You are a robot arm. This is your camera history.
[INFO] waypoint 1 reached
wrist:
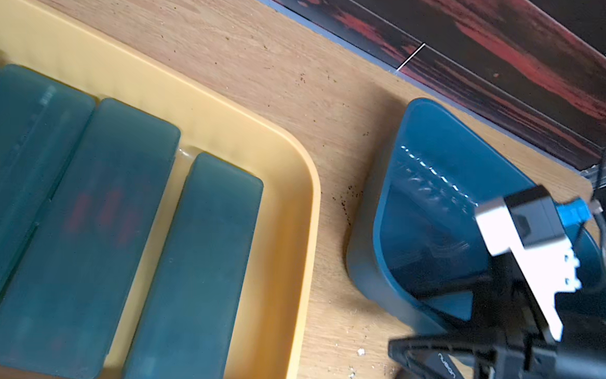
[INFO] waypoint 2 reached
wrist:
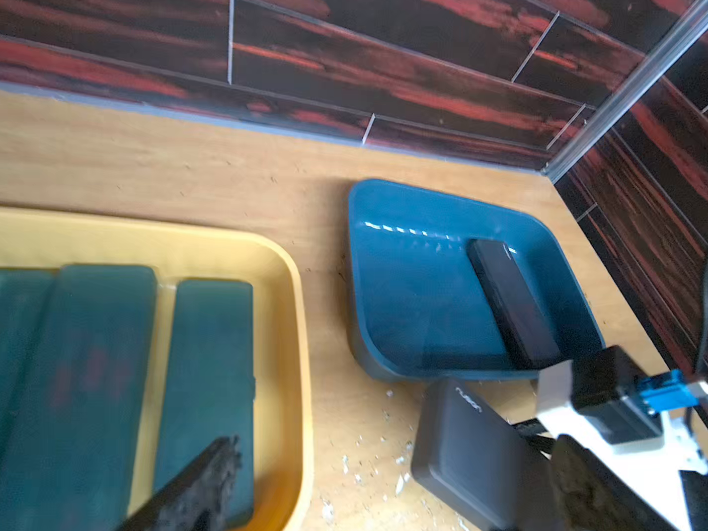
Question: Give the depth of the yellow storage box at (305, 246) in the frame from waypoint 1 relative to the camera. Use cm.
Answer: 27.9cm

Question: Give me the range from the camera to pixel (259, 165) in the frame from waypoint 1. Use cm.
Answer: 33.3cm

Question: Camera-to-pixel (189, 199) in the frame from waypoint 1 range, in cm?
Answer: 28.7cm

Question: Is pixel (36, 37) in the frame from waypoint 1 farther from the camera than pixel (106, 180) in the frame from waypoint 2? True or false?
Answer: False

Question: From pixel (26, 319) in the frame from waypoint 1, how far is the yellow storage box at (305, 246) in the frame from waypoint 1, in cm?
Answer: 19.5cm

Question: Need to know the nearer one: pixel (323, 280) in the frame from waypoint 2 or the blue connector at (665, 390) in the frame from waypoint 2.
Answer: The blue connector at (665, 390) in the frame from waypoint 2

